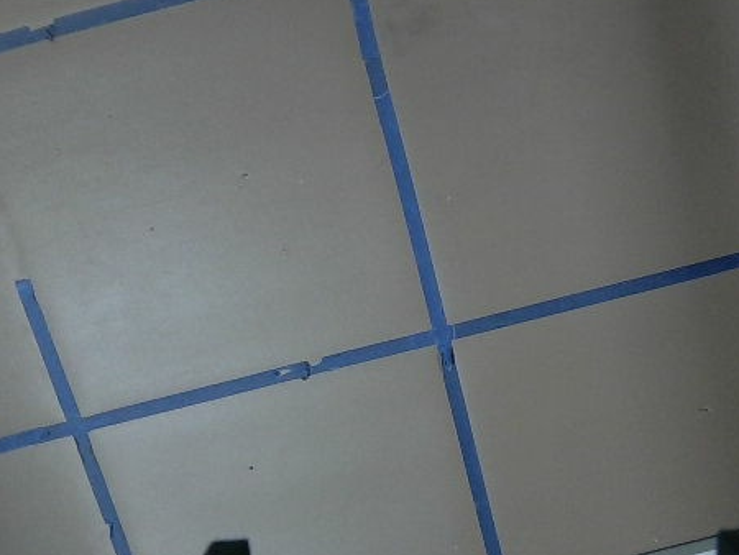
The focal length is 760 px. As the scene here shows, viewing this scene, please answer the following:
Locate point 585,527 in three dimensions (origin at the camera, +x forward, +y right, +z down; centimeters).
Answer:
(52.2, 15.0, 17.4)

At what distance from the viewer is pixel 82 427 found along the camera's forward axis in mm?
517

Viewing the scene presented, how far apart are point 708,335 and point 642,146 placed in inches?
5.24

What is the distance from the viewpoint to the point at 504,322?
49.1cm

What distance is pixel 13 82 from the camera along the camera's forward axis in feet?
1.541

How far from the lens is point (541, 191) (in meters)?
0.472

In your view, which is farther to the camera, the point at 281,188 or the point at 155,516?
the point at 155,516

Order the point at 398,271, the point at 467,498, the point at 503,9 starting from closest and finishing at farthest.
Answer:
the point at 503,9
the point at 398,271
the point at 467,498

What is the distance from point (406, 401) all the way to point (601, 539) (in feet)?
0.562

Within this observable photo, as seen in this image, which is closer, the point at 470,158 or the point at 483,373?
the point at 470,158

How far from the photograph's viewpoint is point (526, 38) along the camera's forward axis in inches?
17.80

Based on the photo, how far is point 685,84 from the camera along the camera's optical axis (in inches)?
17.89

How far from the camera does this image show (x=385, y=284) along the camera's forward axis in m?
0.488

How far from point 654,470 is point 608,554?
0.070 metres

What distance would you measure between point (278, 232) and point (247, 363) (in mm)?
89

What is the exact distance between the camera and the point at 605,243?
1.567 feet

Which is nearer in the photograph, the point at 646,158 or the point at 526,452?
the point at 646,158

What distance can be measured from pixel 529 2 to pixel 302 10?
5.28 inches

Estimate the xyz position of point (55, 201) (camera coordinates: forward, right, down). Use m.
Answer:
(0.484, -0.193, -0.047)

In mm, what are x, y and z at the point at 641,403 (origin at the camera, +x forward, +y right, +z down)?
(501, 182, 84)

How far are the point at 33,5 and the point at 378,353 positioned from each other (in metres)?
0.293

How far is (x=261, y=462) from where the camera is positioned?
518 mm

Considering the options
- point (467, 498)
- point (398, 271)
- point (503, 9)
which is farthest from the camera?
point (467, 498)
